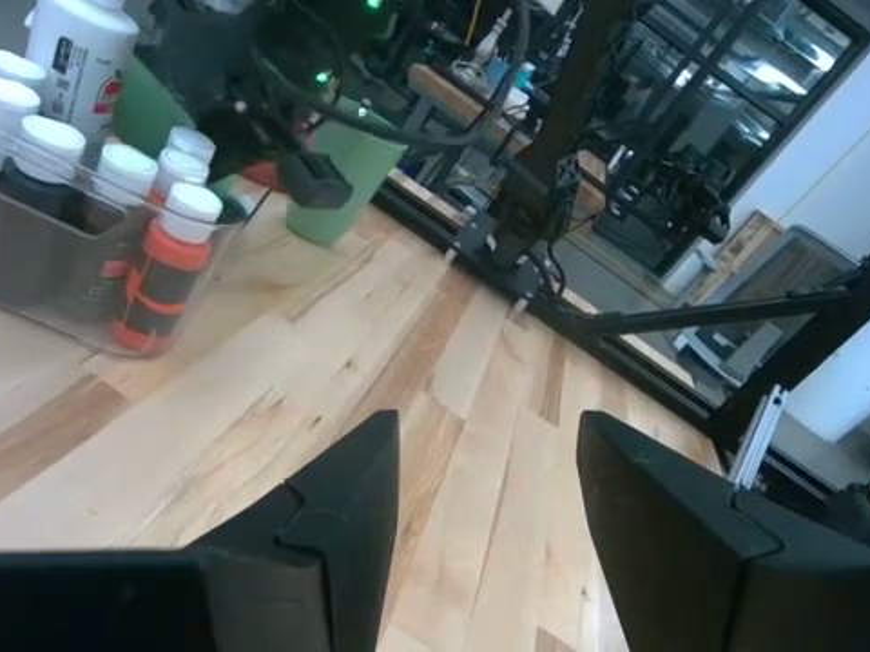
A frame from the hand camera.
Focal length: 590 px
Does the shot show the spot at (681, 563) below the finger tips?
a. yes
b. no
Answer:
a
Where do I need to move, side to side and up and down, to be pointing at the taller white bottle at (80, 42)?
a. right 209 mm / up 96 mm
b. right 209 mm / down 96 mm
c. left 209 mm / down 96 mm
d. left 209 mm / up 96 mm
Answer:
d
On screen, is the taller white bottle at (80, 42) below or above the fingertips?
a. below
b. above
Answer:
b
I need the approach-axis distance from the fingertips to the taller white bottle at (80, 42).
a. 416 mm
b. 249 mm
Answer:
b
